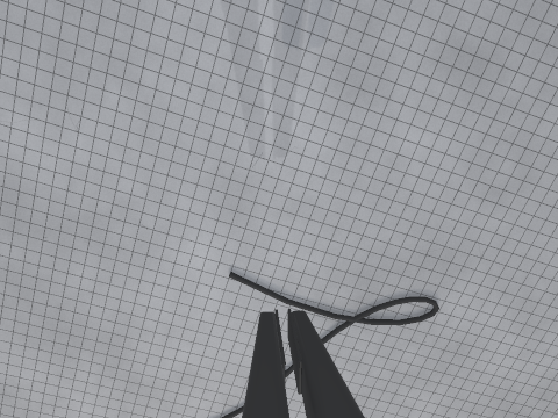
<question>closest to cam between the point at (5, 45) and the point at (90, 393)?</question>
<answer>The point at (5, 45)</answer>
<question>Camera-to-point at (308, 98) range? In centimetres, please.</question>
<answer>~19.3 cm</answer>
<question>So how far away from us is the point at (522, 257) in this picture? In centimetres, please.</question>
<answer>~23.2 cm</answer>
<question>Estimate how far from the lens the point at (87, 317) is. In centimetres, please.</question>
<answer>~22.0 cm</answer>
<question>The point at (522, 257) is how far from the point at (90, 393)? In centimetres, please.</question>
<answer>~29.5 cm</answer>
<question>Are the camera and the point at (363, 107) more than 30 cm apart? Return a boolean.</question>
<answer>False</answer>
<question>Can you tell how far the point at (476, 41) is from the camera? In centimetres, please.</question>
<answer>~19.2 cm</answer>
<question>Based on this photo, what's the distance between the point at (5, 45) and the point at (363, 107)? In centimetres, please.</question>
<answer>~18.7 cm</answer>
